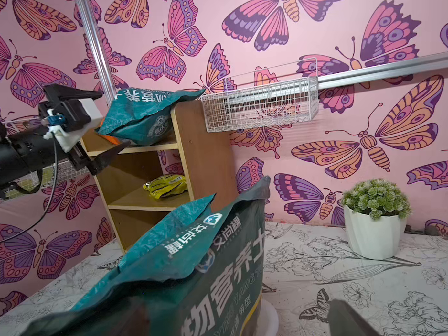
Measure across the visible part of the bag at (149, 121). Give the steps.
True span ≈ 12.2 cm
Opposite edges: (149, 145), (150, 89)
Span in pixels = √((150 - 149)² + (145 - 89)²) = 56 px
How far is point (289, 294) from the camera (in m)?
0.48
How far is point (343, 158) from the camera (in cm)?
64.4
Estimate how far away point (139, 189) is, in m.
0.73
